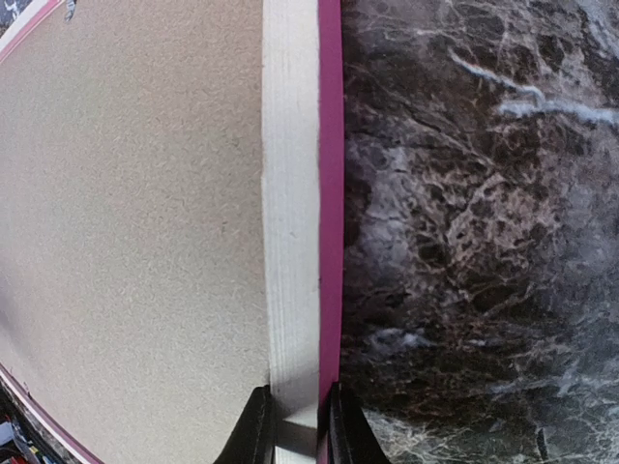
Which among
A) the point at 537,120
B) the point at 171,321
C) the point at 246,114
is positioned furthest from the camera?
the point at 171,321

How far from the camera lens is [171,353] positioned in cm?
11.7

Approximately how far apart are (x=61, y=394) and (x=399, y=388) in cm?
23.0

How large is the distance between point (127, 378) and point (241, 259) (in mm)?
97

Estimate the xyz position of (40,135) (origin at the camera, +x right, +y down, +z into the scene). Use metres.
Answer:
(-0.137, -0.051, 0.132)

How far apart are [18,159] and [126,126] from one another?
11.5cm

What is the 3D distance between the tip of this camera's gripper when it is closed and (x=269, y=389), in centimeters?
1.2

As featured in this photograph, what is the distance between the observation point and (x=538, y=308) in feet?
0.234

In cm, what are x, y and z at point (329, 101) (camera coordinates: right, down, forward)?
(0.7, -3.1, 7.4)

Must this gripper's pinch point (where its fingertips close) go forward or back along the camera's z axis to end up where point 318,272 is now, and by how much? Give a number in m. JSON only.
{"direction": "back", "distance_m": 0.019}

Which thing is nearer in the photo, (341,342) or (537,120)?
(537,120)

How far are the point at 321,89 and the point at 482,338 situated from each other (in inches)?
3.02

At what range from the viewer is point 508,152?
0.227 ft

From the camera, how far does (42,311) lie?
160 mm

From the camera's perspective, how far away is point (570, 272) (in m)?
0.066

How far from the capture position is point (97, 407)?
0.153m

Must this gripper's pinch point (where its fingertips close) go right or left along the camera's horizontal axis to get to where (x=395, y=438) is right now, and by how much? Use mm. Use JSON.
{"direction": "right", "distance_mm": 32}

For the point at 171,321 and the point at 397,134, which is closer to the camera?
the point at 397,134

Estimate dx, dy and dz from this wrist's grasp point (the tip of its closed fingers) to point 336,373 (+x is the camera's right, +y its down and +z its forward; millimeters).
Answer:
(10, -10, -1)

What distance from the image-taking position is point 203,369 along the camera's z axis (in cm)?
11.2

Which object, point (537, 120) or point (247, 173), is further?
point (247, 173)

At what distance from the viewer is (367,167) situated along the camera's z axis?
0.277 feet

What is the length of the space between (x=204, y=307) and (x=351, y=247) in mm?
53

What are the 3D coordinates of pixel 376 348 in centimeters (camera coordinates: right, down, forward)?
(2.2, 3.4, 9.2)

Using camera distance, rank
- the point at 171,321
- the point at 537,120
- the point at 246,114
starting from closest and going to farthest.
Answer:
the point at 537,120 < the point at 246,114 < the point at 171,321

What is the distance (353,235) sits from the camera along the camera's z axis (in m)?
0.089

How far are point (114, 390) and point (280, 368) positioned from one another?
0.384 feet
